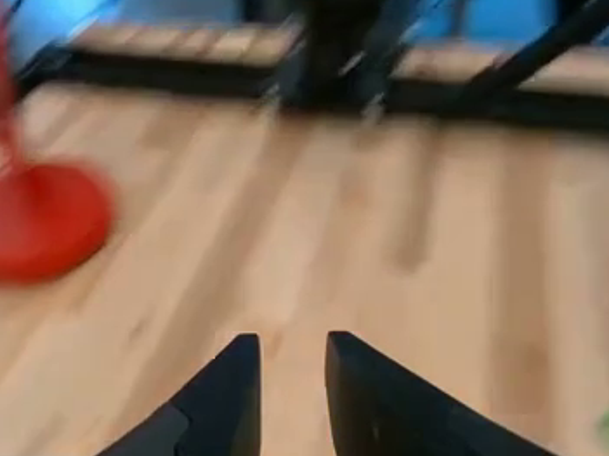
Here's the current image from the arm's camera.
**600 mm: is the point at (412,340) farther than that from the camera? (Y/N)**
N

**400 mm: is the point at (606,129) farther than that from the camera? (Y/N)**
Y

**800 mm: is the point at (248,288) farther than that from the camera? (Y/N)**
N

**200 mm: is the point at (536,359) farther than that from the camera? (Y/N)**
Y

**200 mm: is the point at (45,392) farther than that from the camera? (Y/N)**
Y

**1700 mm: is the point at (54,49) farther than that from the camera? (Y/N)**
N

